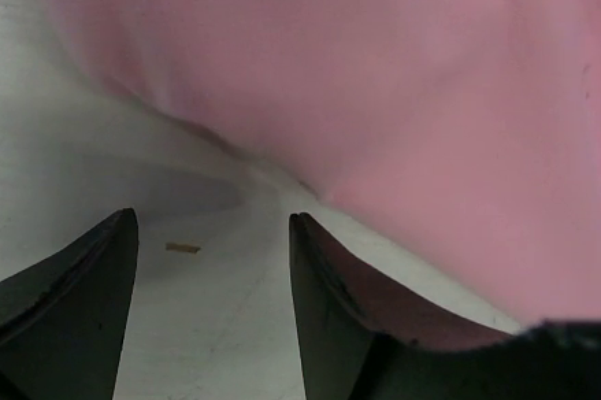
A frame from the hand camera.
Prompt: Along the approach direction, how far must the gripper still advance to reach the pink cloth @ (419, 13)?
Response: 4.9 cm.

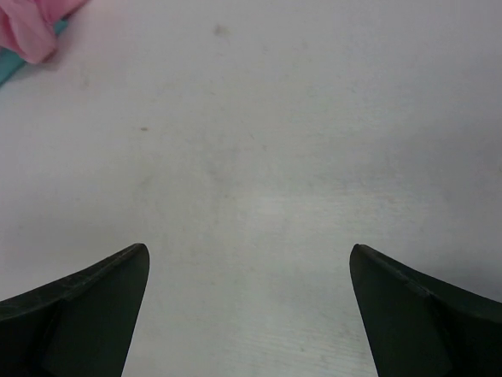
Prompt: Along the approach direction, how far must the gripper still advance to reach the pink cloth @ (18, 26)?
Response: 33.3 cm.

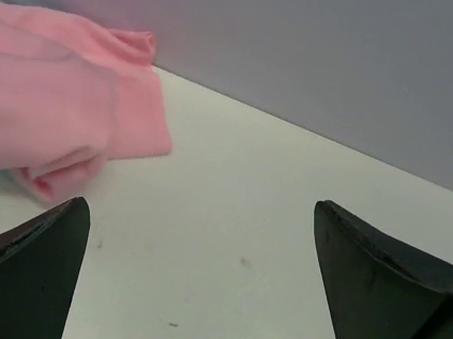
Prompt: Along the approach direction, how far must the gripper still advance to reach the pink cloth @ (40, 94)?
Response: 21.1 cm.

